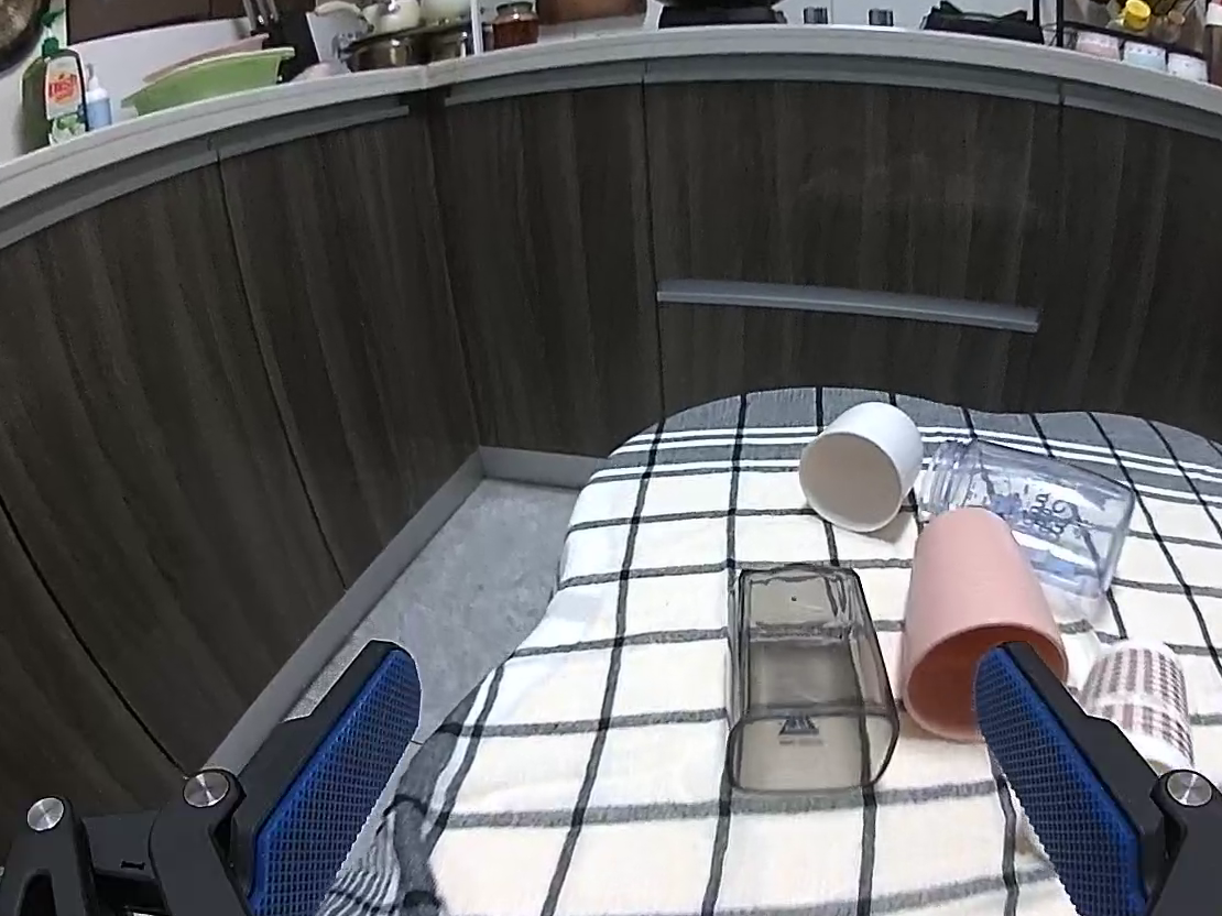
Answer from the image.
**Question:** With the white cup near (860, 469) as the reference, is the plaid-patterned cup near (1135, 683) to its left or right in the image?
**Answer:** right

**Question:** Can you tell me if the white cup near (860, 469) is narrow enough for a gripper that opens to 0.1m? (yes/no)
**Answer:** yes

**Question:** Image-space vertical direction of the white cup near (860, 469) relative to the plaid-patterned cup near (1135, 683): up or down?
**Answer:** up

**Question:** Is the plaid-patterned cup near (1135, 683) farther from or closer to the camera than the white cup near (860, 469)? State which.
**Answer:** closer

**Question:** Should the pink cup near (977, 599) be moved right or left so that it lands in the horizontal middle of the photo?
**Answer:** left

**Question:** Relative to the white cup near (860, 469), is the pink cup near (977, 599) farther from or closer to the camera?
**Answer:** closer

